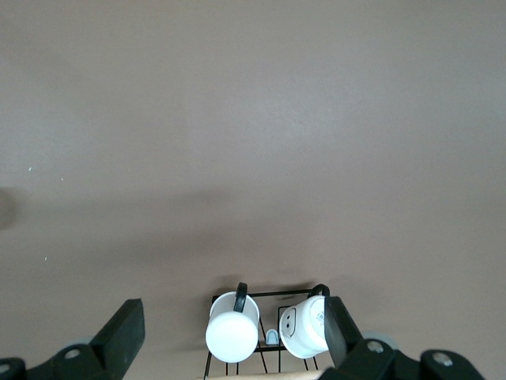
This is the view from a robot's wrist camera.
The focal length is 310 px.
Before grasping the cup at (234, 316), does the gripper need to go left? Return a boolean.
true
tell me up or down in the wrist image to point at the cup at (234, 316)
down
